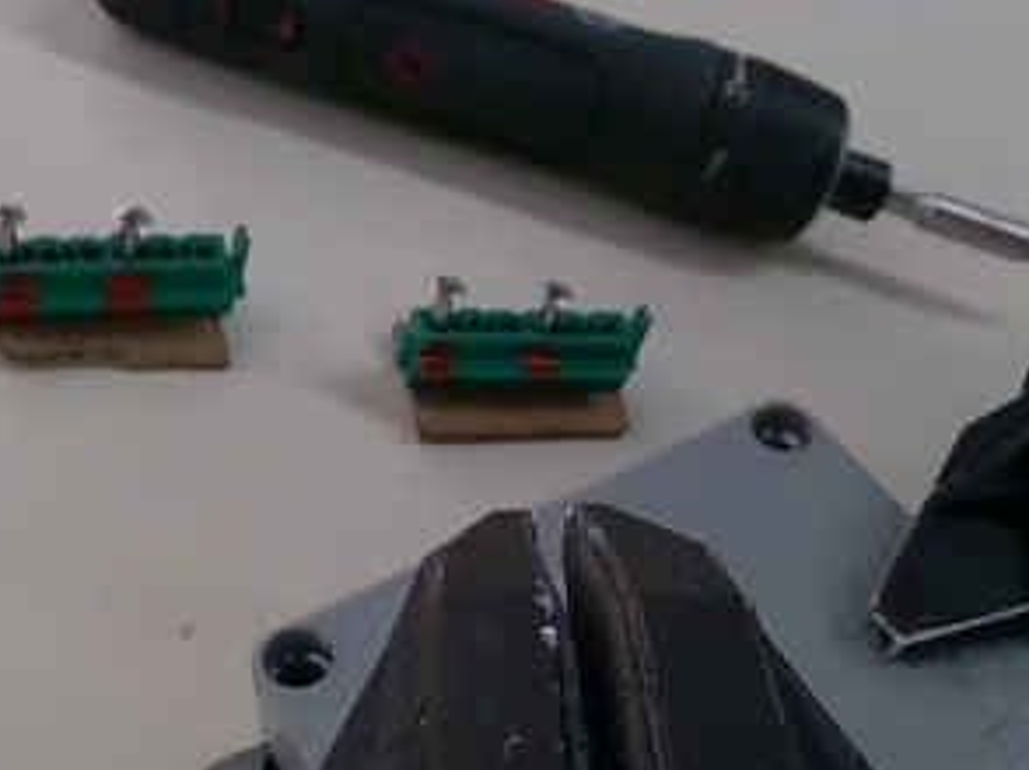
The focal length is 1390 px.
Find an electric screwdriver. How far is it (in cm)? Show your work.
Pixel: (687, 127)
Edges: (560, 170), (610, 20)
Span in the image = sqrt((610 - 560)^2 + (170 - 20)^2) = 158 px
Physical span ≈ 3.4 cm
Depth = focal length * physical span / span in the image = 1390 * 3.4 / 158 = 29.9 cm
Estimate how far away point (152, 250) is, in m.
0.247
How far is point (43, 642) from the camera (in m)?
0.206
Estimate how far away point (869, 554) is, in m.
0.154
